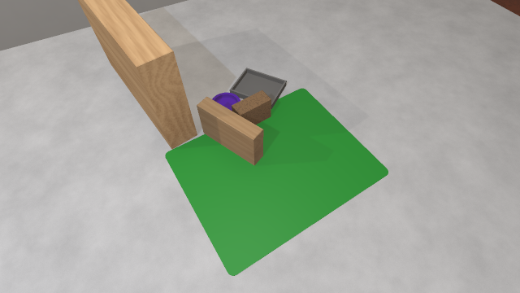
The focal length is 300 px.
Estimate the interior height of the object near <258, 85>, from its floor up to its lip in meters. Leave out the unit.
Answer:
0.009
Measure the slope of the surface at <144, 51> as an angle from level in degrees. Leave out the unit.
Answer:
0
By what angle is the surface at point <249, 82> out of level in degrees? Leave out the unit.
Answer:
0
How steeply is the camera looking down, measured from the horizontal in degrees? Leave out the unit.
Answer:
55
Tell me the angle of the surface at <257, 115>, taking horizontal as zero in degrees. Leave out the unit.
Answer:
90
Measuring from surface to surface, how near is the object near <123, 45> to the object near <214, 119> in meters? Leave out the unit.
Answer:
0.010
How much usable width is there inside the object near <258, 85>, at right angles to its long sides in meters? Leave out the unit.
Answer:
0.058
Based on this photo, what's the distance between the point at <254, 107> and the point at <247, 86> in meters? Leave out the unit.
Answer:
0.096
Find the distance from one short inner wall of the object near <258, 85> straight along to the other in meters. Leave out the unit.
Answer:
0.075
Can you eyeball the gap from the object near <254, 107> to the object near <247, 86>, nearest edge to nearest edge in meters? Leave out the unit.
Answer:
0.004
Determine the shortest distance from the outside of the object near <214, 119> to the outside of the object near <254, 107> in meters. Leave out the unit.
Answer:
0.015
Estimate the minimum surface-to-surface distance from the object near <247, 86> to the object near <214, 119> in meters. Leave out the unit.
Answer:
0.072
